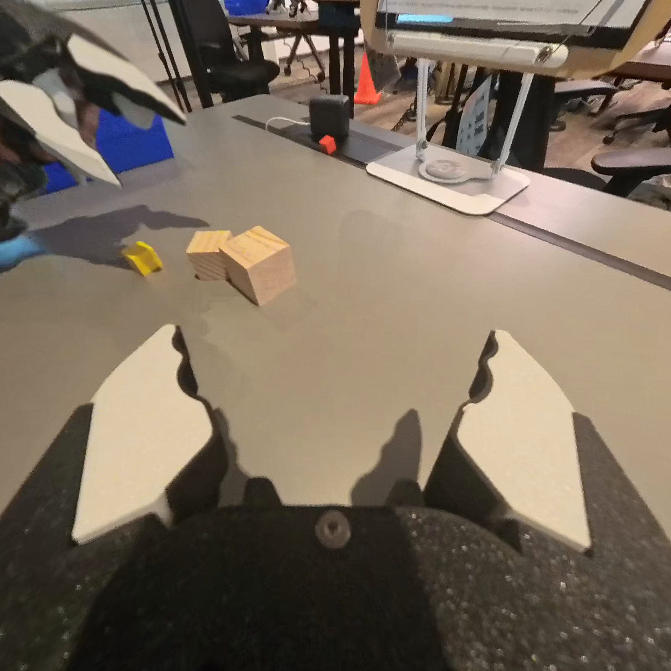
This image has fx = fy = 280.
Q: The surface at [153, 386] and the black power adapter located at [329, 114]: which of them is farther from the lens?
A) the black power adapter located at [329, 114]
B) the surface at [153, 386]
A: A)
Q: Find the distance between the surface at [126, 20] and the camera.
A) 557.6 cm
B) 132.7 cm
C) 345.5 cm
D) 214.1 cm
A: C)
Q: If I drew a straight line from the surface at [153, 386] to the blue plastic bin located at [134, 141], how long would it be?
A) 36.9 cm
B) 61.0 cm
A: B)
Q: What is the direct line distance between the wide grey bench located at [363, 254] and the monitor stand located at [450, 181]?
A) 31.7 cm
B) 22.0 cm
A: B)
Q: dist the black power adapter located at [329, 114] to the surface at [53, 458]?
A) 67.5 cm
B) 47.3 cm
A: A)
